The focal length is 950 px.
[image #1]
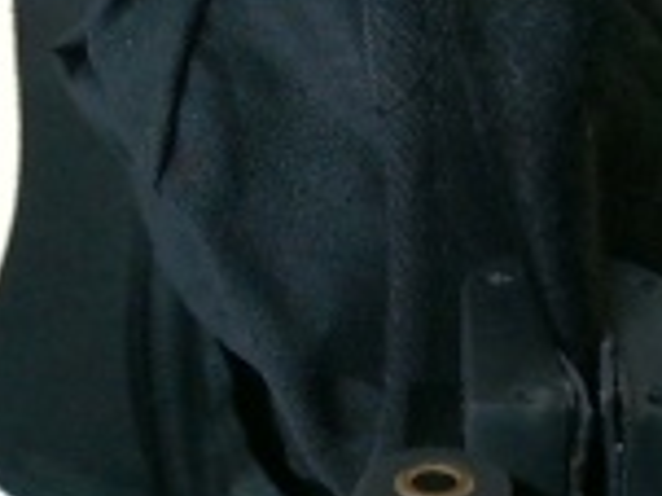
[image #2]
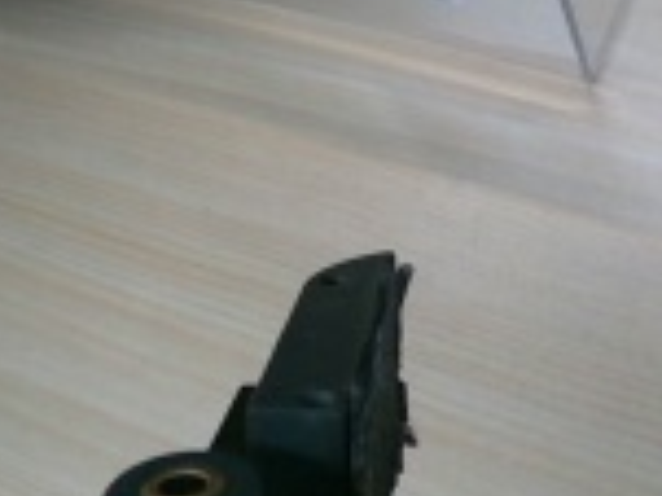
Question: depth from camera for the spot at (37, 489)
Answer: 24.6cm

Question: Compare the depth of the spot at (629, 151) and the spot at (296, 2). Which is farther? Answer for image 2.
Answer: The spot at (296, 2)

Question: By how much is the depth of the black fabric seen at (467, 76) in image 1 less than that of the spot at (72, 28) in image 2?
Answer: 19.0cm

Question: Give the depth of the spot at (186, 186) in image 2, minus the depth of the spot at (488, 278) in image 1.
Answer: 15.2cm

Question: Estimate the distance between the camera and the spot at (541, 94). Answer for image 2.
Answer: 22.3cm

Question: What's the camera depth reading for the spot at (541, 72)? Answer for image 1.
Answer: 9.5cm

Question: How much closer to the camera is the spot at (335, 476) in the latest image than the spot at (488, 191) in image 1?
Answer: 2.9cm

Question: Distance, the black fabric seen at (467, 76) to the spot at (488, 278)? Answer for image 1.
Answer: 2.2cm

